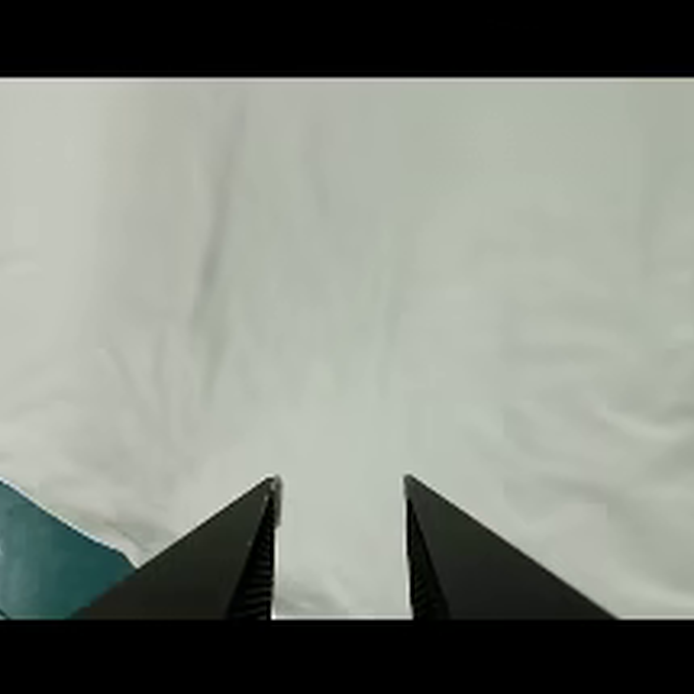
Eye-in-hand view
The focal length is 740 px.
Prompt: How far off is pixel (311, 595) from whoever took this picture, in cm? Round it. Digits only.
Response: 40

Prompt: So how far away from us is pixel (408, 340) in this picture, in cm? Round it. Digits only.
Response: 36

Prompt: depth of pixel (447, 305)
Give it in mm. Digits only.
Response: 349

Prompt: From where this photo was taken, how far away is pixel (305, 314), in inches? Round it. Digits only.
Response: 15

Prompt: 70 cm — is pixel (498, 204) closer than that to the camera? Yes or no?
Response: Yes

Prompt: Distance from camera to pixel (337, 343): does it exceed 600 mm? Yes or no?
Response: No

